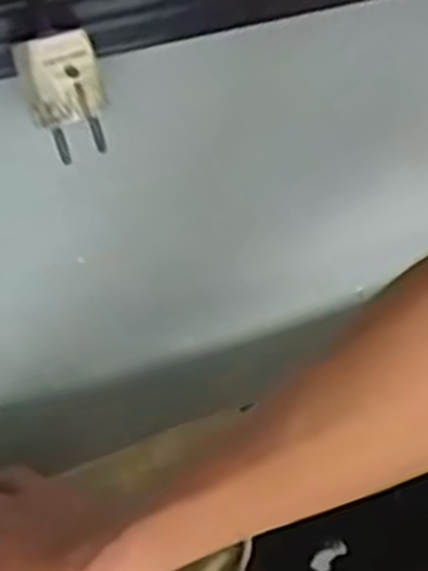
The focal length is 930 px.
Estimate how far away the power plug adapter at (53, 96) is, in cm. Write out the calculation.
Endpoints: (34, 38), (70, 164)
Actual span ≈ 5.9 cm
Span in pixels = √((70 − 34)² + (164 − 38)²) = 131 px
Distance = focal length × actual span / span in pixels = 930 × 5.9 / 131 = 41.9 cm
